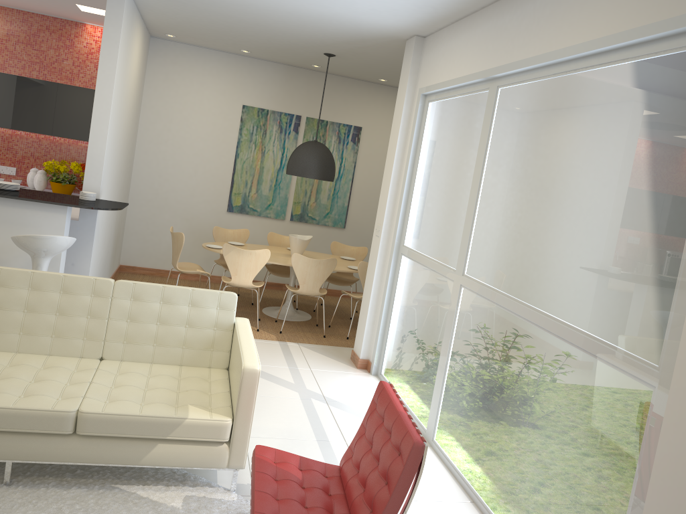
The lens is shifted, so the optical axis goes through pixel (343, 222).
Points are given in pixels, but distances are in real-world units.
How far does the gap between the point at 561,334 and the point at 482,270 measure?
97 centimetres

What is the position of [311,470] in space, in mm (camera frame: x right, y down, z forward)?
(-156, 1243, 2961)

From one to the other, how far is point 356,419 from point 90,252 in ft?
9.85

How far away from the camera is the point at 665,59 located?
8.50 feet

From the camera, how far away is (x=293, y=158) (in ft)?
23.0

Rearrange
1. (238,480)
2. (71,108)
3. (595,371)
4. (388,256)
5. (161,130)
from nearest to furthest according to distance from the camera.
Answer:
(595,371), (238,480), (388,256), (71,108), (161,130)

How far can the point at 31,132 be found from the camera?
7660mm

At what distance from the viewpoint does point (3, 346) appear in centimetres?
355

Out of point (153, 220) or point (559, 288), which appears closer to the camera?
point (559, 288)

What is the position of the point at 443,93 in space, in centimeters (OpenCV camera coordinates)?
(85, -108, 498)

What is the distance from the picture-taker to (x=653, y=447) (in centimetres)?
228

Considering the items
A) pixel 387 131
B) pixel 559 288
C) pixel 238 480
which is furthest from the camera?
pixel 387 131

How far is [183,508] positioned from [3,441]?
944mm

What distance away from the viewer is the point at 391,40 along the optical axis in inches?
230

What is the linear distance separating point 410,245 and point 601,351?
2.65 metres

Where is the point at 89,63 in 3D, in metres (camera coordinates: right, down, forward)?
(-3.30, -2.07, 7.71)

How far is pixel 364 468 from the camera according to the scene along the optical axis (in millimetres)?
2741

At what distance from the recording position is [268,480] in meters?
2.71

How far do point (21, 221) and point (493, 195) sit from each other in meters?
3.79

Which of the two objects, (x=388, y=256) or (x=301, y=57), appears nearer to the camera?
(x=388, y=256)

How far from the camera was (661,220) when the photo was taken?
2484mm

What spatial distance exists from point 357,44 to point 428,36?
1.10 m
